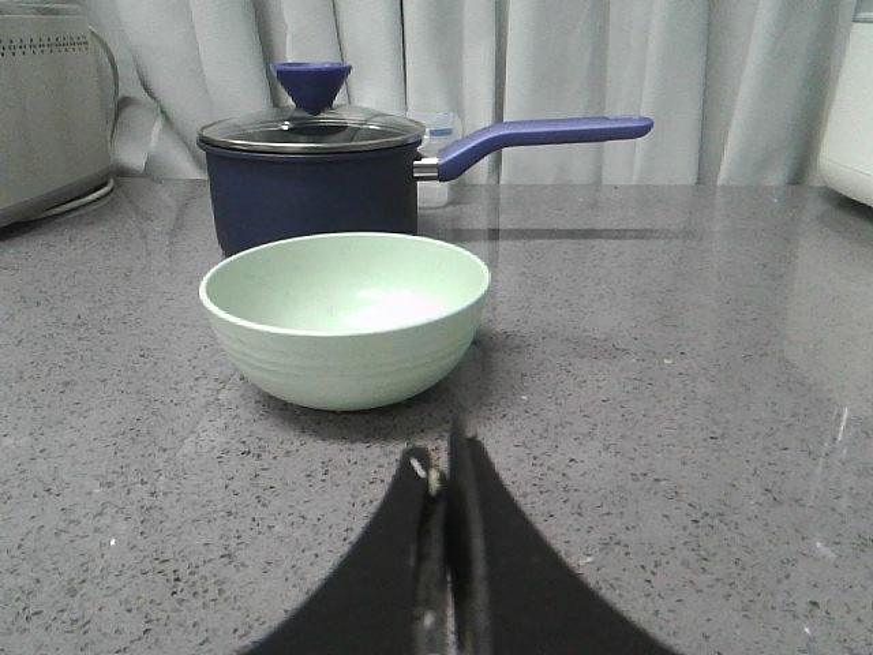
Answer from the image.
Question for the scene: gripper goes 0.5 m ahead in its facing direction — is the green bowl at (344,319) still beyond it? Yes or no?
No.
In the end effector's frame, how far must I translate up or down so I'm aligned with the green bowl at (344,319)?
0.066 m down.
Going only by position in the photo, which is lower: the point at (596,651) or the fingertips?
The point at (596,651).
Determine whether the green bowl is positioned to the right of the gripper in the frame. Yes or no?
No.
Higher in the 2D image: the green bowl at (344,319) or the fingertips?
The green bowl at (344,319).
